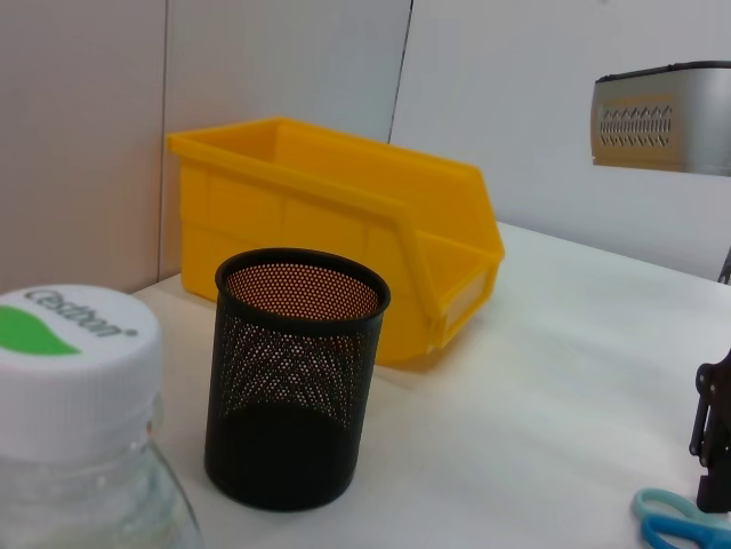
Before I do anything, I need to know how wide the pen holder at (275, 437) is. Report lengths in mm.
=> That'd be about 75 millimetres.
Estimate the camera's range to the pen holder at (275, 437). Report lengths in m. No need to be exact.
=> 0.32 metres or so.
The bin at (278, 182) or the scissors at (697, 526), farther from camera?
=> The bin is deeper.
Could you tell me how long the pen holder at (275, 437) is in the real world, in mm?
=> Approximately 127 millimetres.
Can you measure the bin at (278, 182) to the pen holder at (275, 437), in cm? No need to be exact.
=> 18 centimetres or so.
